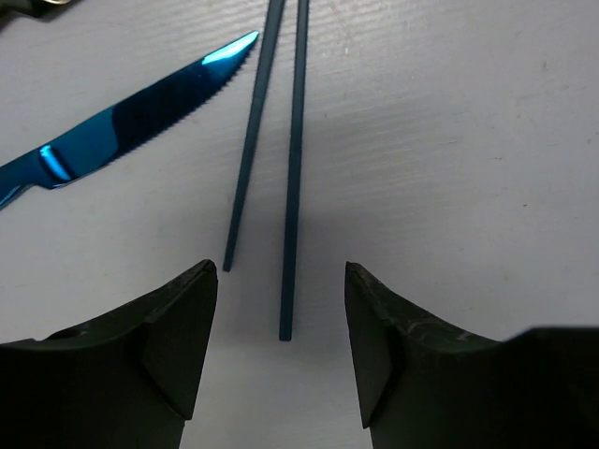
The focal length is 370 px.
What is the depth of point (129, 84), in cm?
15.6
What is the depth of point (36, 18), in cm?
14.8
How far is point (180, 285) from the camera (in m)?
0.112
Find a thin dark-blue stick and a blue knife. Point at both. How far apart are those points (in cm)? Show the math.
Thin dark-blue stick: pixel (294, 180), depth: about 17.0 cm
Blue knife: pixel (115, 131), depth: about 16.3 cm
Gap in the image plane: about 8.2 cm
Depth gap = 17.0 - 16.3 = 0.7 cm
Total distance = sqrt(gap in the image plane^2 + depth gap^2) = sqrt(8.2^2 + 0.7^2) = 8.2 cm
